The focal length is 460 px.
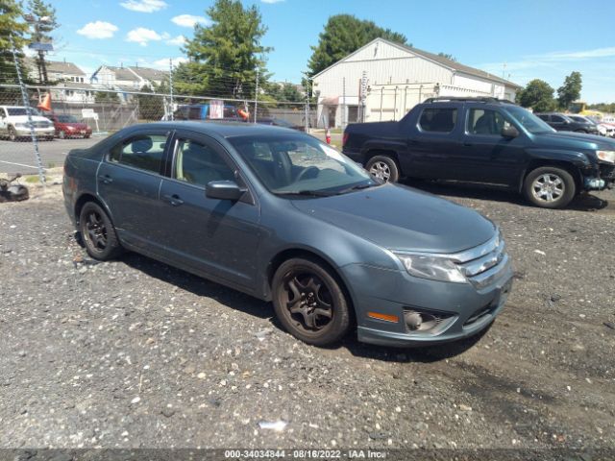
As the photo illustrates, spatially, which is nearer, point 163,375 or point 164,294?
point 163,375

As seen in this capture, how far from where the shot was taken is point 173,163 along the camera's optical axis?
421 cm

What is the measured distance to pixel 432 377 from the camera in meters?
3.11

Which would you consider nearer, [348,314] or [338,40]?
[348,314]

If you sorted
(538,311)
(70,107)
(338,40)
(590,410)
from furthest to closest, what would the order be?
(338,40) > (70,107) > (538,311) > (590,410)

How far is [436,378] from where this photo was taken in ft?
10.2

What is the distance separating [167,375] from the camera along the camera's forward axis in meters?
3.10

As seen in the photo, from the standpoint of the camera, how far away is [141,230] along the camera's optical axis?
14.6 ft

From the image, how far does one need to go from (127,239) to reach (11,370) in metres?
1.76

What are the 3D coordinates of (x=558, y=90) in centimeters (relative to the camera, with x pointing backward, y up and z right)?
(-7481, 2292, 4119)

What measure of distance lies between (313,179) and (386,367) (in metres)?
1.70

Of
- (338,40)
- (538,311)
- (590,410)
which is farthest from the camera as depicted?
(338,40)

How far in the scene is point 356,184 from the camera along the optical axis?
13.6 feet

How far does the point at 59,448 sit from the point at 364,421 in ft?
5.53

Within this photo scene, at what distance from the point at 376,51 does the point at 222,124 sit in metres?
46.9

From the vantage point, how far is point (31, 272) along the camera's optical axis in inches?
195

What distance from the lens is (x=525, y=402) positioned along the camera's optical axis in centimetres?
286

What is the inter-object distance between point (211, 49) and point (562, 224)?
38958 mm

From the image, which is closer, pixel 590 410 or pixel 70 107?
pixel 590 410

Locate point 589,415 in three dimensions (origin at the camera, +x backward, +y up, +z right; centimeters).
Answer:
(-275, -112, 170)

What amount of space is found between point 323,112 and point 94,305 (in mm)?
43837

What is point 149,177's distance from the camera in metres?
4.36

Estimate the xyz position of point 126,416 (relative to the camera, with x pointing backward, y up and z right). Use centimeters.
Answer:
(-270, -110, -107)
